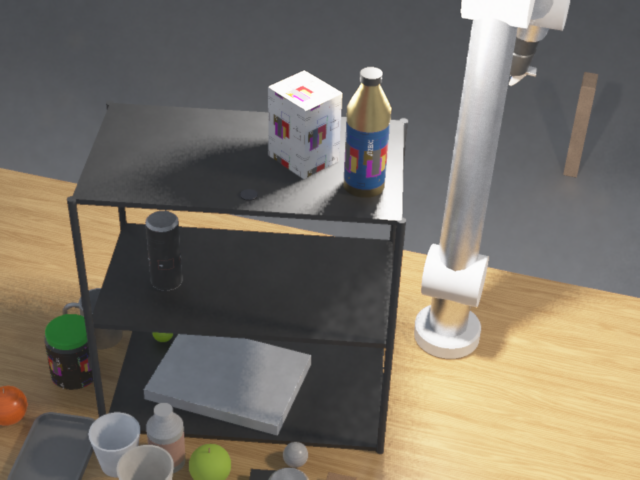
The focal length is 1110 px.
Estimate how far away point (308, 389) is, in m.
2.02
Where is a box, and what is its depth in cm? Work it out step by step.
Location: (230, 380)
Edges: (163, 359), (295, 395)
Size in pixels = sqrt((295 - 163)^2 + (395 - 359)^2) = 137 px
Real size ≈ 25.6 cm
Distance = focal length * real size / size in pixels = 1110 * 25.6 / 137 = 207.4 cm
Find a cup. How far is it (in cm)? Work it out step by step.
Location: (113, 438)
Edges: (98, 460), (127, 415)
Size in pixels = sqrt((127 - 98)^2 + (460 - 415)^2) = 54 px
Real size ≈ 8.9 cm
Distance = focal length * real size / size in pixels = 1110 * 8.9 / 54 = 182.9 cm
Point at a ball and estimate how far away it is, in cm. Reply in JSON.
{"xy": [295, 454], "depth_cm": 186.5}
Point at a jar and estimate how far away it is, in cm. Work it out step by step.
Location: (68, 352)
Edges: (62, 315), (73, 389)
Size in pixels = sqrt((73 - 62)^2 + (389 - 315)^2) = 75 px
Real size ≈ 13.4 cm
Distance = focal length * real size / size in pixels = 1110 * 13.4 / 75 = 198.3 cm
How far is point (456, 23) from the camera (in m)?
4.46
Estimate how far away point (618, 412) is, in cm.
200.9
